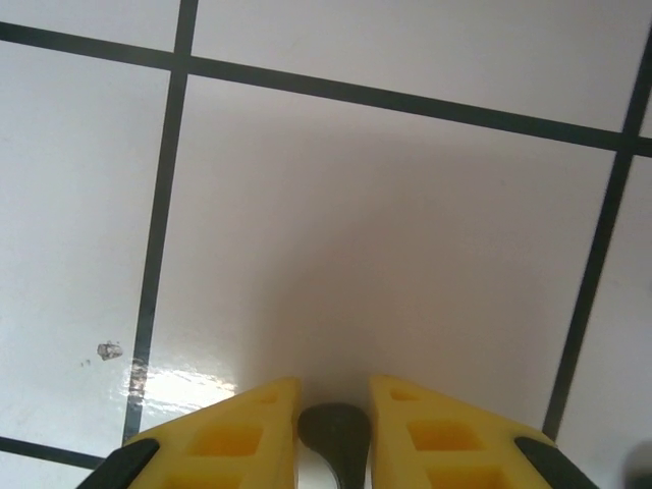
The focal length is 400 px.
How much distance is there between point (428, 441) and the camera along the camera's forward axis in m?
0.072

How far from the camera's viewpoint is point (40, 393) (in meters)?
0.100

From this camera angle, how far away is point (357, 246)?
9.2 centimetres

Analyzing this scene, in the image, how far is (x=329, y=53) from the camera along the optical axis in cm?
8.7

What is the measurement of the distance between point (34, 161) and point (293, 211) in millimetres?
62

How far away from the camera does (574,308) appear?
9.1 centimetres

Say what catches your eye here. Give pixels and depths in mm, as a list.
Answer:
- small scuff (108,351): 98 mm
- small black earbud (335,437): 92 mm

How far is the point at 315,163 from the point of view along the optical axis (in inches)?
3.55

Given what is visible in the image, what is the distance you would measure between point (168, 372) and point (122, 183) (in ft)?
0.152

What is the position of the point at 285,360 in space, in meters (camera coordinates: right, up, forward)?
(-0.010, -0.027, 0.096)

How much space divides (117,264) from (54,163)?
0.027m

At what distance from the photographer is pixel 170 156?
92 mm

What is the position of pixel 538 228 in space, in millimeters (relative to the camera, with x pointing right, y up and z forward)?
(48, 4, 89)

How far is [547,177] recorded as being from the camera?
0.088 m

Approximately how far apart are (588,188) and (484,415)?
0.055 m
